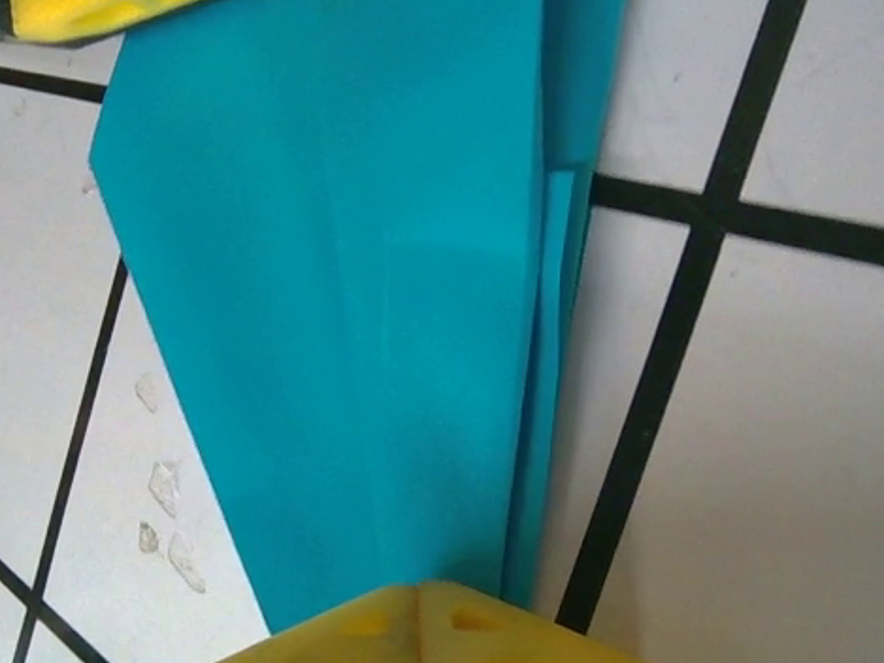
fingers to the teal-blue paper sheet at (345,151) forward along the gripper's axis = 3.6 cm.
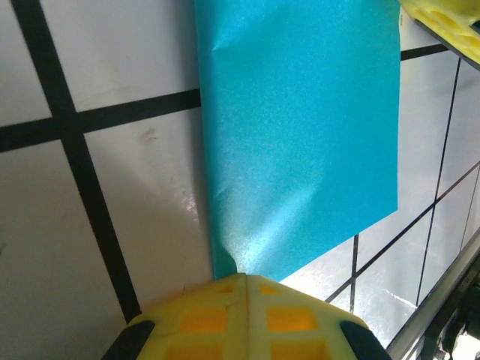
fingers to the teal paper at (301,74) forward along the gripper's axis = 2.4 cm.
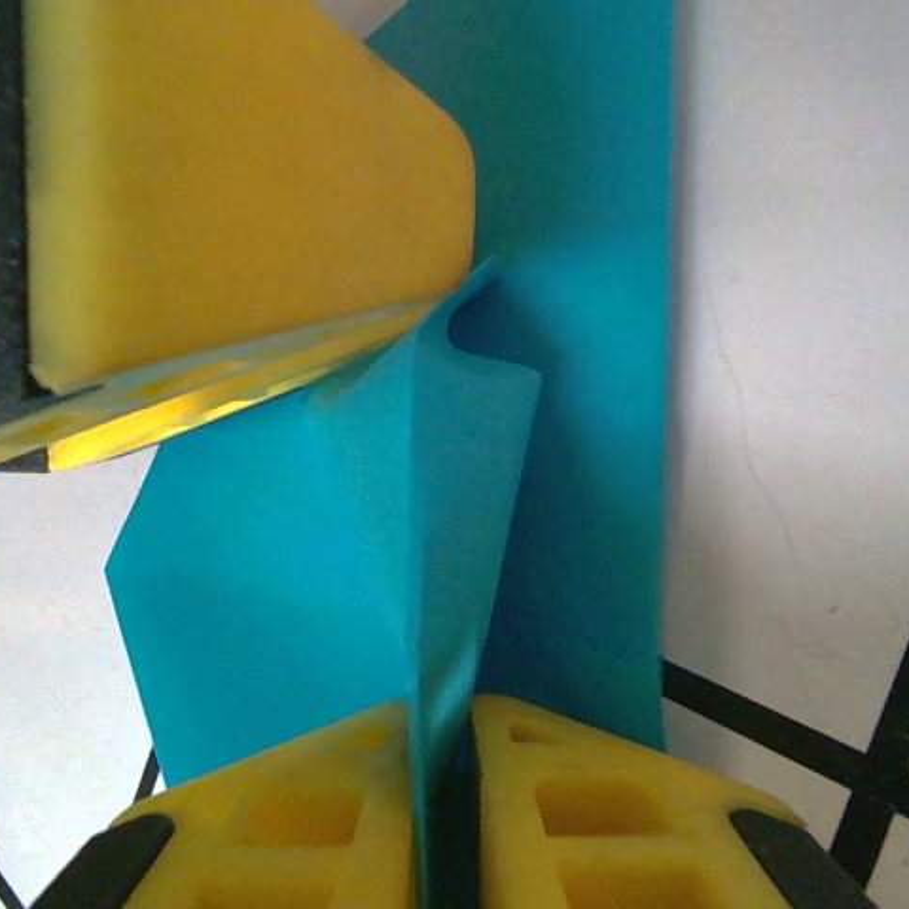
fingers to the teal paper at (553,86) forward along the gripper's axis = 4.7 cm.
